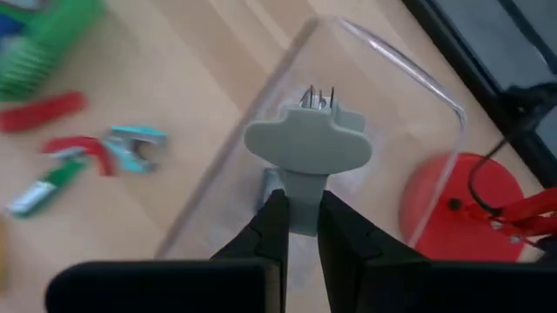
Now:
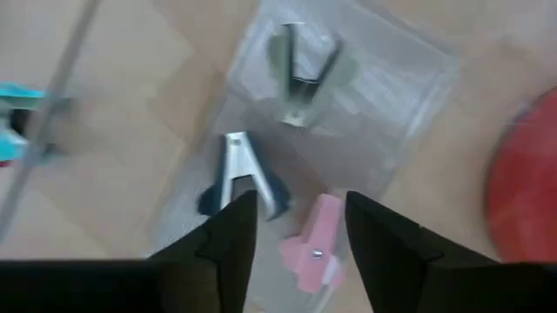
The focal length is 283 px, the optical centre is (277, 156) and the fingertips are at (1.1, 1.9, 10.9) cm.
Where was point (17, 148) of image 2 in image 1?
[138, 164]
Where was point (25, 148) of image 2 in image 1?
[145, 164]
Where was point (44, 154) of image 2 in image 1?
[150, 169]
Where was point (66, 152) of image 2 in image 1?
[163, 169]
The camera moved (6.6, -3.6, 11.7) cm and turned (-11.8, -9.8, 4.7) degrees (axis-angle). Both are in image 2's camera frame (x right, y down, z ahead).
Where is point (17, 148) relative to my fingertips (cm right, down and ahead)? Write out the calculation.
Match in image 1: (138, 164)
Lens distortion: small
Without the rotation = (138, 164) rotated by (11.8, 9.8, -4.7) degrees = (192, 115)
Disparity in x = 192 - 17 = 175 px
Pixels from centre = 192 - 277 = -85 px
Depth = (focal length * move right - pixels from centre * move ahead) / disparity = (283 * 6.6 - (-85) * 11.7) / 175 = (1867.8 - (-994.5)) / 175 = 2862.3 / 175 = 16.4 cm
Right of the camera: about -15.3 cm
Down from the camera: about -0.5 cm
From the fingertips = (right, down, depth) - fingertips = (-15.3, -0.5, 16.4) - (1.1, 1.9, 10.9) = (-16.4, -2.4, 5.5) cm
Would closing now pinch that exact spot? no
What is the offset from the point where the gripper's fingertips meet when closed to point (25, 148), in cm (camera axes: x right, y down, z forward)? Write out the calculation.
Match in image 1: (145, 164)
Lens distortion: small
Without the rotation = (145, 164) rotated by (11.8, 9.8, -4.7) degrees = (198, 115)
Disparity in x = 198 - 25 = 173 px
Pixels from centre = 198 - 277 = -79 px
Depth = (focal length * move right - pixels from centre * move ahead) / disparity = (283 * 6.6 - (-79) * 11.7) / 173 = (1867.8 - (-924.3)) / 173 = 2792.1 / 173 = 16.1 cm
Right of the camera: about -14.5 cm
Down from the camera: about -0.5 cm
From the fingertips = (right, down, depth) - fingertips = (-14.5, -0.5, 16.1) - (1.1, 1.9, 10.9) = (-15.6, -2.4, 5.2) cm
Would closing now pinch that exact spot? no
